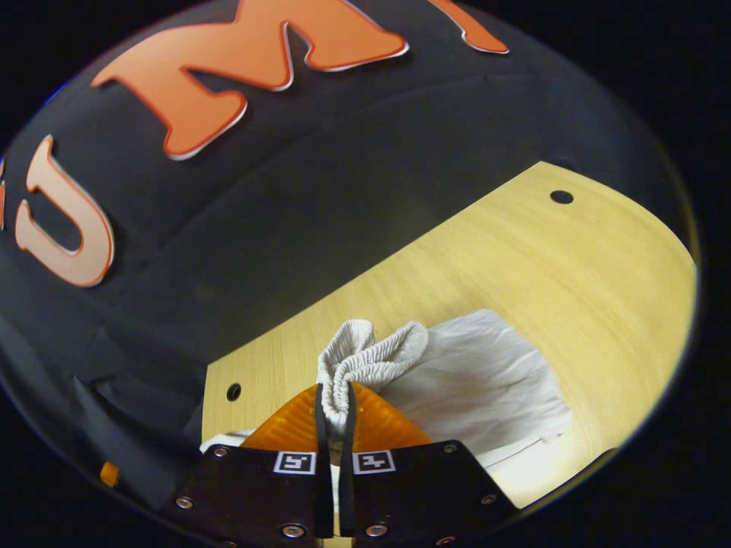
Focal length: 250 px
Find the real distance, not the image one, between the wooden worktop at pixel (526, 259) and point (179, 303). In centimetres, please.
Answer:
58.5
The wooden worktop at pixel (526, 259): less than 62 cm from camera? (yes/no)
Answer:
yes
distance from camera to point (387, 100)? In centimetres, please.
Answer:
23.6
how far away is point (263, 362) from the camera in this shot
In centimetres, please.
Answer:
44.9
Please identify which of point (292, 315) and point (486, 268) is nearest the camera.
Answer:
point (486, 268)
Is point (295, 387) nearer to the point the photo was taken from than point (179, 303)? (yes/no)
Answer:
no
